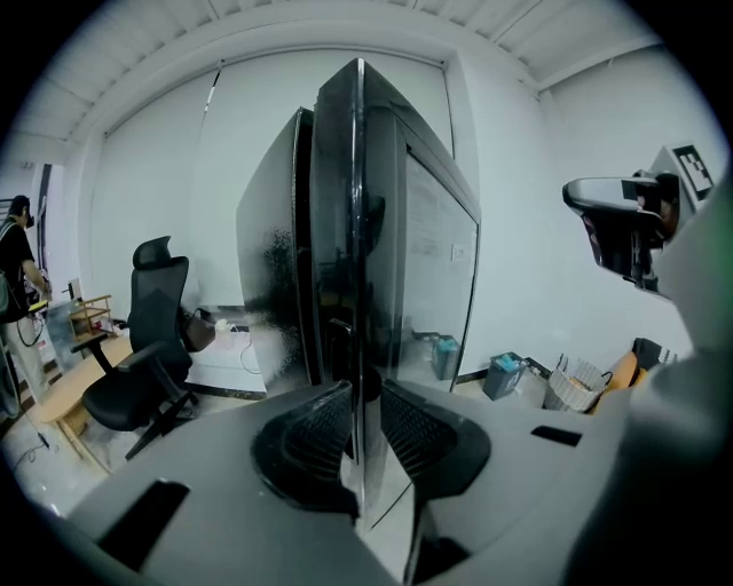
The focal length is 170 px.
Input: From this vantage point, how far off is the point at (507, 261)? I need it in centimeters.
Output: 97.1 cm.
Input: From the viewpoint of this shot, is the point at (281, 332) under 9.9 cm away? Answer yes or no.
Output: No.
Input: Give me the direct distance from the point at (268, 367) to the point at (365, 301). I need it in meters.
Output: 0.221 m.
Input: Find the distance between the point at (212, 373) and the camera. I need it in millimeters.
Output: 869 mm.
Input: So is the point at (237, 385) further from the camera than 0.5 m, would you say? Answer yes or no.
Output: Yes.
